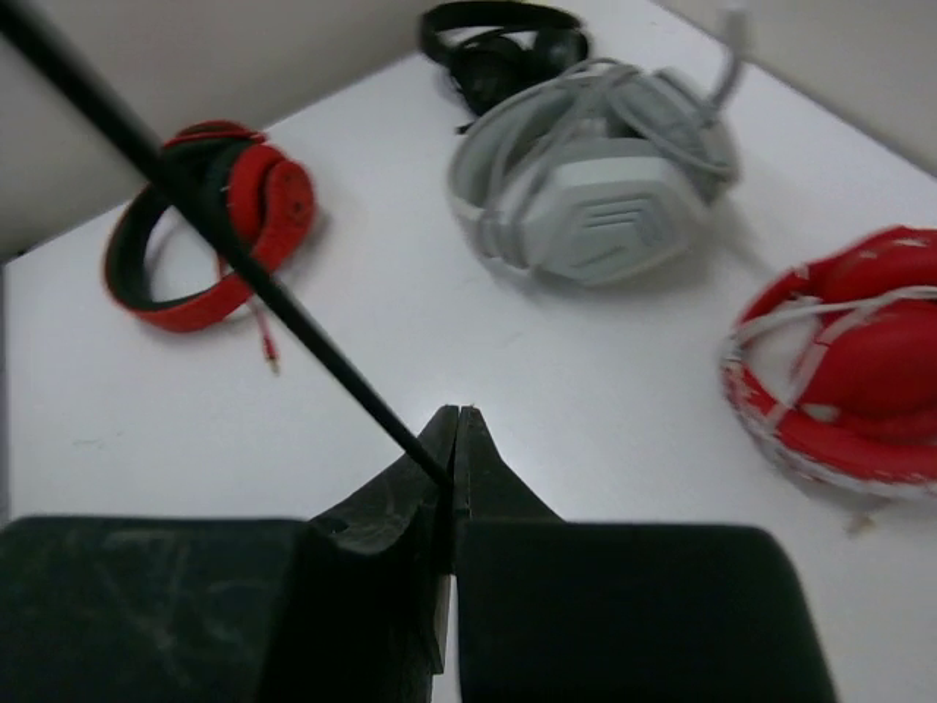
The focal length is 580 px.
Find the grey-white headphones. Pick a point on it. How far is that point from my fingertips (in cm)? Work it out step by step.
Where the fingertips would meet: pixel (458, 421), depth ≈ 14.9 cm
Grey-white headphones: pixel (596, 172), depth ≈ 33.8 cm
Forward = object depth - fingertip depth = 33.8 - 14.9 = 18.9 cm
Right of the fingertips ≈ 7.4 cm
Down from the fingertips ≈ -12.2 cm
Straight-line distance = √(forward² + right² + down²) = √(18.9² + 7.4² + (-12.2)²) = 23.7 cm
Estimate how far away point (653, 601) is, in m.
0.031
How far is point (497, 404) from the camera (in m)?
0.379
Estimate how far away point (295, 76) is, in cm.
62.5
